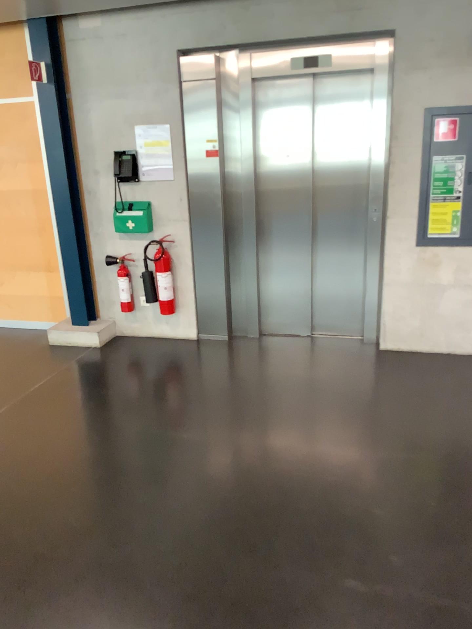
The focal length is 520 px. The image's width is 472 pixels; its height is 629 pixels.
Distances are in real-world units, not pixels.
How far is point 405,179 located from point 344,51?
39.4 inches

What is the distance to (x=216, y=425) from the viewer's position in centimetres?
314

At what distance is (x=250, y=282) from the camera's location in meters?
4.47

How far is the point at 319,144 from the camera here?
411 centimetres

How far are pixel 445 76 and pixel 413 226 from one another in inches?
40.0

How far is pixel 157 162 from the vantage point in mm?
4195

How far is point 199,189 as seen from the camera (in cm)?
419

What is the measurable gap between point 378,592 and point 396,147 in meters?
2.88

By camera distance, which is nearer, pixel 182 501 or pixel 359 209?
pixel 182 501

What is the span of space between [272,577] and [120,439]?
4.36ft

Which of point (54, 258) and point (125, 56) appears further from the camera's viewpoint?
point (54, 258)

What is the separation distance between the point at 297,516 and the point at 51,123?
3459 mm

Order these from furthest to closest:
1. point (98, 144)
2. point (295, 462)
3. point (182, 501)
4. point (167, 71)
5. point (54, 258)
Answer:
point (54, 258) → point (98, 144) → point (167, 71) → point (295, 462) → point (182, 501)

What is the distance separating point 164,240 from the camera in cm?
439

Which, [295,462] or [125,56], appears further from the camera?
[125,56]

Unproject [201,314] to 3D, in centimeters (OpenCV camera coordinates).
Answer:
(-29, 6, 454)

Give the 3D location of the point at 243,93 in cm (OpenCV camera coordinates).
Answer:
(6, -165, 400)

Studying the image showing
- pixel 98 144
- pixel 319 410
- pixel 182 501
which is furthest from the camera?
pixel 98 144

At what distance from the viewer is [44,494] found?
101 inches

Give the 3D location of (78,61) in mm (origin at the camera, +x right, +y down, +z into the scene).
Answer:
(-1237, -1948, 4113)

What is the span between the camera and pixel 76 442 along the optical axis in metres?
3.02

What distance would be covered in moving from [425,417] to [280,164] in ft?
7.36

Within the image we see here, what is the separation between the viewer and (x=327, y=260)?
4.37 meters
